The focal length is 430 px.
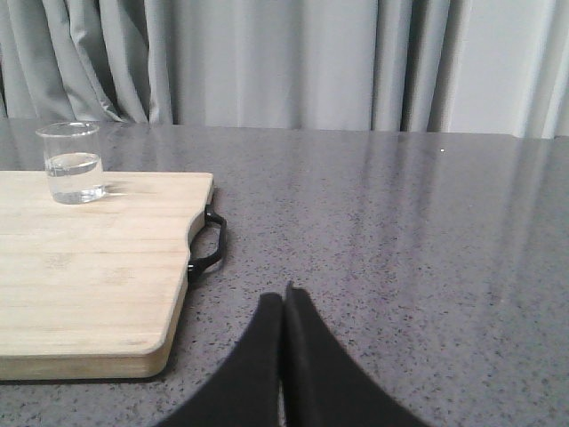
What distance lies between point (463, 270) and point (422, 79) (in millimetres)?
498

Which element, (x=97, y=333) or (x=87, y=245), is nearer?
(x=97, y=333)

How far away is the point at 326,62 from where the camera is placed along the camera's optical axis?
73.2cm

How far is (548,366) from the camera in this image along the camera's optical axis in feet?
0.78

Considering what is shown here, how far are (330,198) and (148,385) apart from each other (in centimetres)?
28.4

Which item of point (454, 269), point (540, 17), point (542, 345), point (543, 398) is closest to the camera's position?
point (543, 398)

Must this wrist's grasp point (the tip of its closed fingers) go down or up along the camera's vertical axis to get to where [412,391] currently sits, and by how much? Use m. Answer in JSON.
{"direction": "down", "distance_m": 0.062}

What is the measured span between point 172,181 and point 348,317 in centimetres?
24.5

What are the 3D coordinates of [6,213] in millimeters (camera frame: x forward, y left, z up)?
(357, 228, -8)

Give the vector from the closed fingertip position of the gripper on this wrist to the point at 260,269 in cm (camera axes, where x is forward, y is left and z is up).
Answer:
(20.4, 2.0, -1.6)

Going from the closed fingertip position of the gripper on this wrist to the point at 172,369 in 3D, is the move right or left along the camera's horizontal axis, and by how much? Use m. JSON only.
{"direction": "left", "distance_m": 0.060}

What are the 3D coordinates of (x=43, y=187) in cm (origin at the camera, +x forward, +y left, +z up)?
(41.6, 23.2, 1.6)

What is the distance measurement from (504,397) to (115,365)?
0.19 meters

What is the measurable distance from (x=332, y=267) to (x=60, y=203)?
242 millimetres

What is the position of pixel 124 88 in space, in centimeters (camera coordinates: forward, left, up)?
(73.3, 27.2, 19.3)

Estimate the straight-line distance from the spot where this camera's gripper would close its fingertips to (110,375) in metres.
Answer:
0.14

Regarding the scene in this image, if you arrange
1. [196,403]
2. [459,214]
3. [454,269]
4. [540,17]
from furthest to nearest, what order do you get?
[540,17] > [459,214] > [454,269] > [196,403]

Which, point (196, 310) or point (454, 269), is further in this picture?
point (454, 269)

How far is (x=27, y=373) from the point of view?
0.21 meters

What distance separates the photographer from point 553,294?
11.91 inches

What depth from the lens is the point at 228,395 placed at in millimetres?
70

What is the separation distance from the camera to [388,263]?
33.5cm

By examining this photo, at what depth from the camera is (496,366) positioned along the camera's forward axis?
237 mm

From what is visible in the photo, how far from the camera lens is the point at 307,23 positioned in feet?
2.35

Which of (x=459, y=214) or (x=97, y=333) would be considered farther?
(x=459, y=214)

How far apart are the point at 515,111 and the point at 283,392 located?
77.5cm

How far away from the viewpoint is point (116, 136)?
0.67 metres
